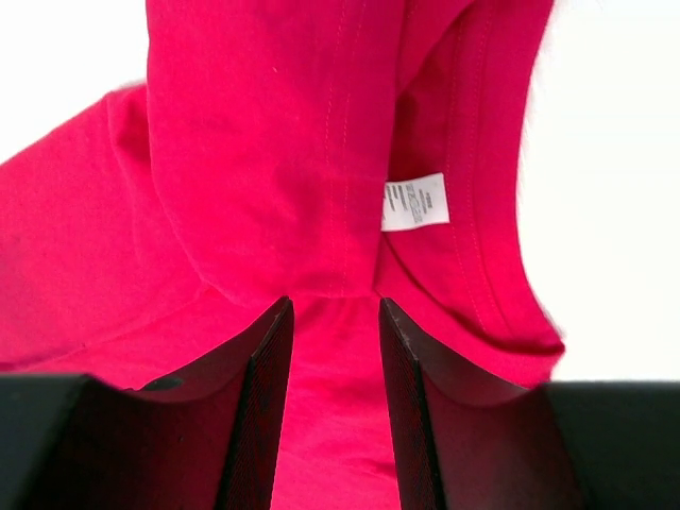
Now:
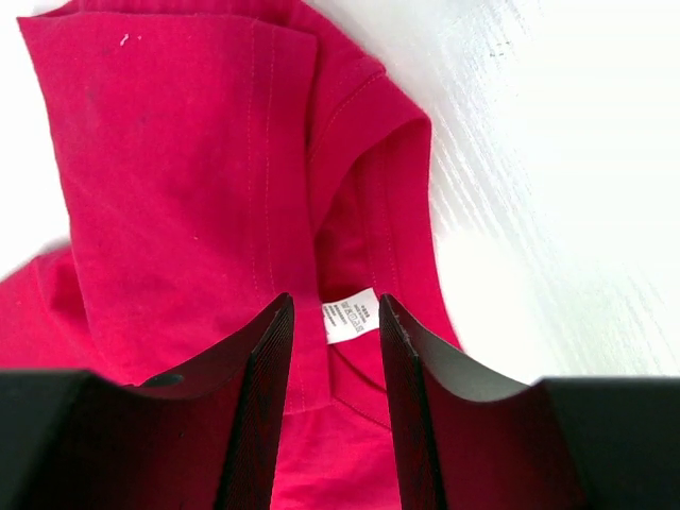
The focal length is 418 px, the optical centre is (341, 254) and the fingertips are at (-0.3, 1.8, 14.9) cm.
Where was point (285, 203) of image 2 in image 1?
[374, 52]
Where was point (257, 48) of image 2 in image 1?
out of view
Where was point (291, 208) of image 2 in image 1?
[379, 60]
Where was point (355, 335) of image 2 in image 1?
[412, 226]
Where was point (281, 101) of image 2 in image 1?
out of view
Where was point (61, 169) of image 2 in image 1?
out of view
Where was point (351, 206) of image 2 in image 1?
[442, 73]
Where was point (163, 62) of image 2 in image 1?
out of view
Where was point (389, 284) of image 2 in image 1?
[463, 171]
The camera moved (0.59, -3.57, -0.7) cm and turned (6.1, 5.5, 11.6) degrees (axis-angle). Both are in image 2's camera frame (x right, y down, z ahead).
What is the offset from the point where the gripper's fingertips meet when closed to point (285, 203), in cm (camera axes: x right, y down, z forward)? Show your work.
Match in image 1: (374, 52)
Lens distortion: small
With the camera's turn undone = (374, 52) rotated by (-6.1, -5.5, -11.6) degrees = (298, 105)
Parallax in y = 105 - 203 = -98 px
Pixels from centre = 105 - 254 = -149 px
Depth = (focal length * move down - pixels from centre * move ahead) / parallax = (418 * (-3.57) - (-149) * (-0.7)) / (-98) = (-1492.26 - 104.3) / (-98) = -1596.56 / (-98) = 16.3 cm
Right of the camera = (x - centre x) * depth / focal length = (285 - 341) * 16.3 / 418 = -2.2 cm
Down from the camera = (y - centre y) * depth / focal length = (203 - 254) * 16.3 / 418 = -2.0 cm
Offset = (right, down, depth) - fingertips = (-2.2, -2.0, 16.3) - (-0.3, 1.8, 14.9) = (-1.9, -3.8, 1.4) cm
Between the fingers? no
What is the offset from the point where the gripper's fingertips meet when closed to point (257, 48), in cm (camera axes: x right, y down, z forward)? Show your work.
Match in image 1: out of view, so can't triangulate
Depth by eye ≈ 14.2 cm
Right of the camera = (x - centre x) * depth / focal length = (257 - 341) * 14.2 / 418 = -2.9 cm
Down from the camera = (y - centre y) * depth / focal length = (48 - 254) * 14.2 / 418 = -7.0 cm
Offset = (right, down, depth) - fingertips = (-2.9, -7.0, 14.2) - (-0.3, 1.8, 14.9) = (-2.6, -8.8, -0.7) cm
Between the fingers? no
